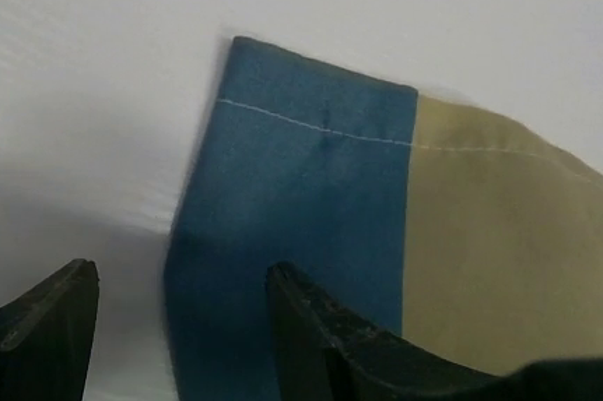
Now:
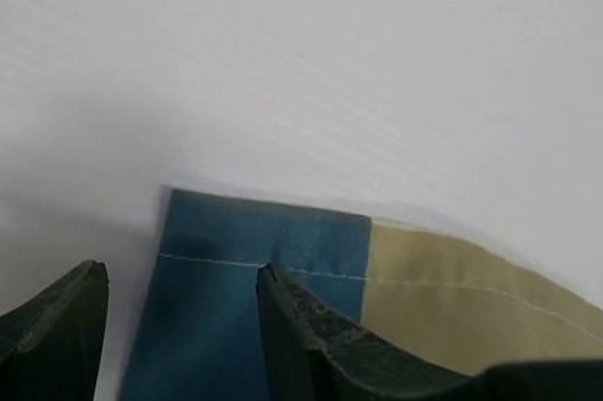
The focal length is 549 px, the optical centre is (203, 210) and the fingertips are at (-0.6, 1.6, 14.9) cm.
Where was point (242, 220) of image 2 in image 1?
[298, 75]
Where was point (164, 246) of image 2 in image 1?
[224, 93]
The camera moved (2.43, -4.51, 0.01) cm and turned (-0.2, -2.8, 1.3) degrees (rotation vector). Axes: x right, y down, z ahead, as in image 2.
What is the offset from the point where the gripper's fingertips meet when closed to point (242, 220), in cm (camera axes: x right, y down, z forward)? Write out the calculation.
Same point in image 1: (298, 75)
Lens distortion: small
Corrected for the turn = (298, 75) rotated by (0.2, 2.8, -1.3) degrees = (323, 69)
Disparity in y = 69 - 220 = -151 px
Pixels from centre = 69 - 210 = -141 px
Depth = (focal length * move down - pixels from centre * move ahead) / disparity = (549 * (-4.51) - (-141) * 0.01) / (-151) = (-2475.99 - (-1.41)) / (-151) = -2474.58 / (-151) = 16.4 cm
Right of the camera = (x - centre x) * depth / focal length = (242 - 203) * 16.4 / 549 = 1.2 cm
Down from the camera = (y - centre y) * depth / focal length = (220 - 210) * 16.4 / 549 = 0.3 cm
From the fingertips = (right, down, depth) - fingertips = (1.2, 0.3, 16.4) - (-0.6, 1.6, 14.9) = (1.8, -1.3, 1.5) cm
Would closing now pinch that exact spot? no
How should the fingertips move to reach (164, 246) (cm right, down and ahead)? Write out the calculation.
Same point in image 1: (224, 93)
Lens distortion: small
Corrected for the turn = (224, 93) rotated by (0.2, 2.8, -1.3) degrees = (248, 90)
Disparity in y = 90 - 246 = -156 px
Pixels from centre = 90 - 210 = -120 px
Depth = (focal length * move down - pixels from centre * move ahead) / disparity = (549 * (-4.51) - (-120) * 0.01) / (-156) = (-2475.99 - (-1.2)) / (-156) = -2474.79 / (-156) = 15.9 cm
Right of the camera = (x - centre x) * depth / focal length = (164 - 203) * 15.9 / 549 = -1.1 cm
Down from the camera = (y - centre y) * depth / focal length = (246 - 210) * 15.9 / 549 = 1.0 cm
From the fingertips = (right, down, depth) - fingertips = (-1.1, 1.0, 15.9) - (-0.6, 1.6, 14.9) = (-0.5, -0.6, 1.0) cm
Would closing now pinch that exact spot? maybe
